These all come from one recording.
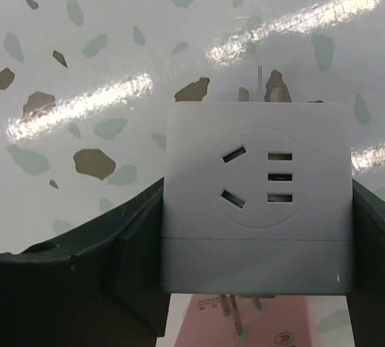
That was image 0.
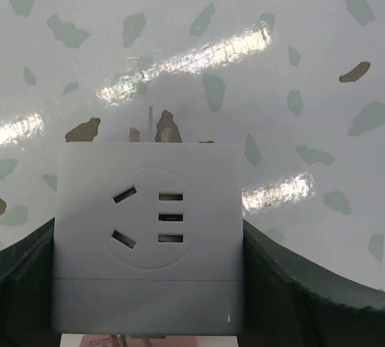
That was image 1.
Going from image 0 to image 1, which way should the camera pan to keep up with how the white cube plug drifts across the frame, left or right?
Left.

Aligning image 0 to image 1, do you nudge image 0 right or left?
Left.

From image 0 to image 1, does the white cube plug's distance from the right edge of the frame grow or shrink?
Grow.

